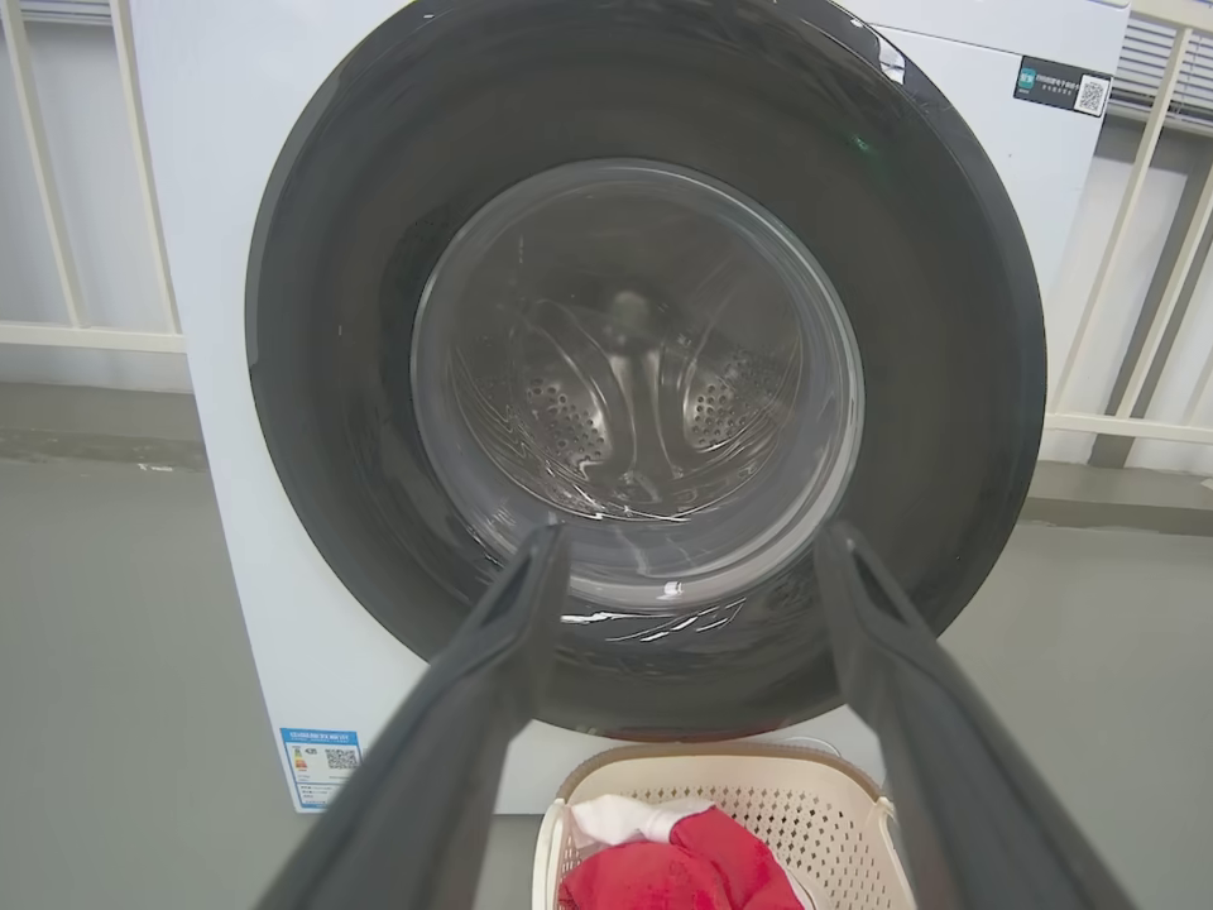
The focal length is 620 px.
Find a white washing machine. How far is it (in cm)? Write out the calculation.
Location: (615, 250)
Opposite edges: (199, 406), (1041, 406)
Size in the image = 1041 - 199 = 842 px
Actual size ~ 54.7 cm
Depth = focal length * actual size / size in the image = 620 * 54.7 / 842 = 40.3 cm
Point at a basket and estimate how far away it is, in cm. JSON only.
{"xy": [800, 798], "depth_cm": 56.3}
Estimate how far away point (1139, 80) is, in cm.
122.5
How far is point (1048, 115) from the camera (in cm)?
39.5
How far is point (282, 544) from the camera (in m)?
0.455
